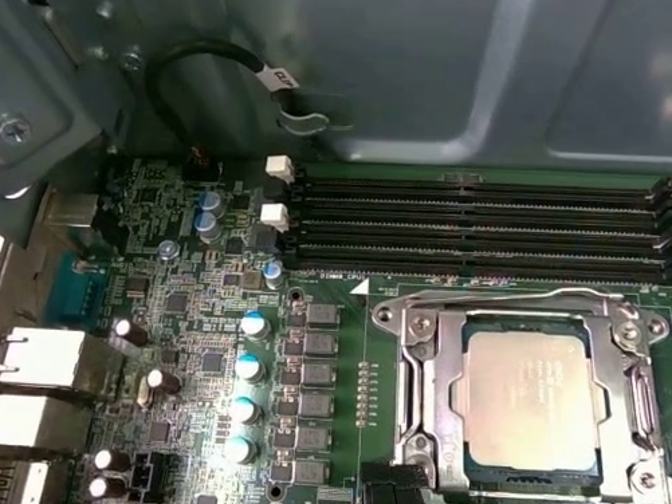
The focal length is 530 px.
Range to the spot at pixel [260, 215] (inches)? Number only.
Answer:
8.0
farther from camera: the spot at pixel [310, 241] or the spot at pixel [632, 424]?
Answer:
spot at pixel [310, 241]
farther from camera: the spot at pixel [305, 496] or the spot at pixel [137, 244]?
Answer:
spot at pixel [137, 244]
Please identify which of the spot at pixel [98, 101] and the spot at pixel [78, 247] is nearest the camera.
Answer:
spot at pixel [98, 101]
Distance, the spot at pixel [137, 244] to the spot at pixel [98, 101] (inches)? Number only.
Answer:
2.3
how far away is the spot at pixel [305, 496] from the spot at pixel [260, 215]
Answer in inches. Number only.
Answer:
4.0
